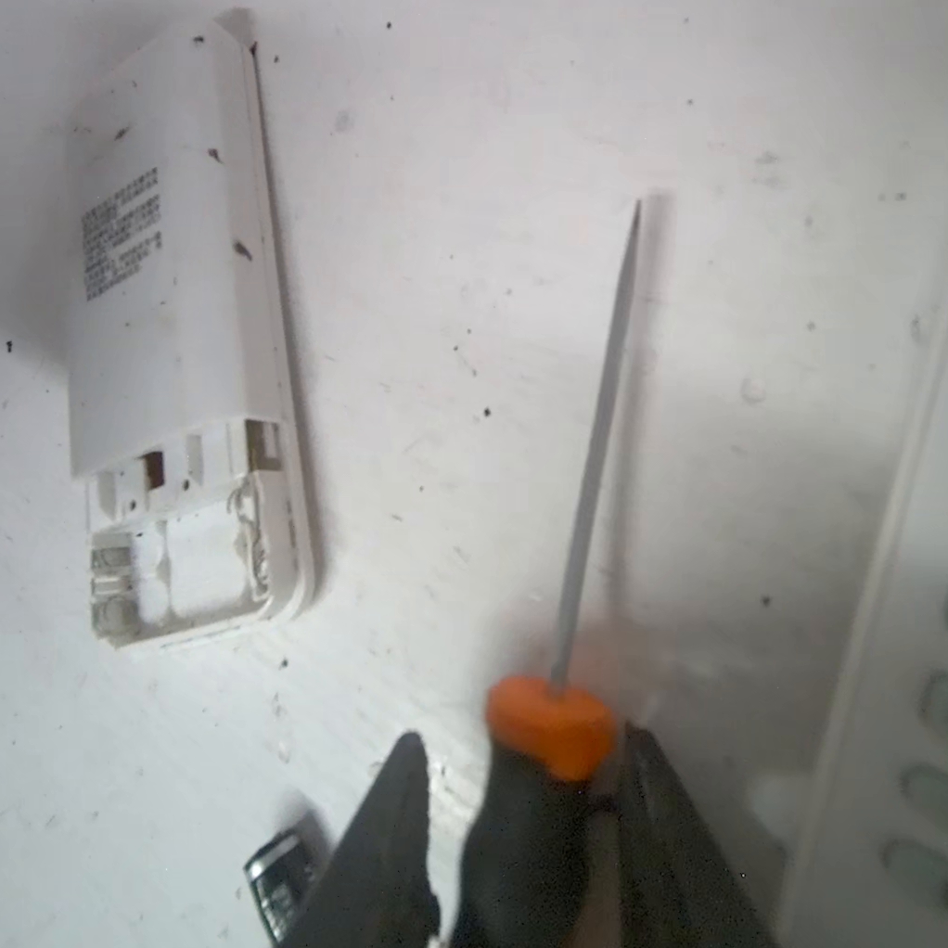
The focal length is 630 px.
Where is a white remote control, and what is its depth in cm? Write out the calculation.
Location: (177, 321)
Endpoints: (139, 50), (209, 632)
Size in pixels = sqrt((209 - 139)^2 + (632 - 50)^2) = 586 px
Actual size ≈ 12.0 cm
Distance = focal length * actual size / size in pixels = 630 * 12.0 / 586 = 12.9 cm
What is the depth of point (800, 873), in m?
0.074
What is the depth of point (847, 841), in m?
0.073
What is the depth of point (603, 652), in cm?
10.1
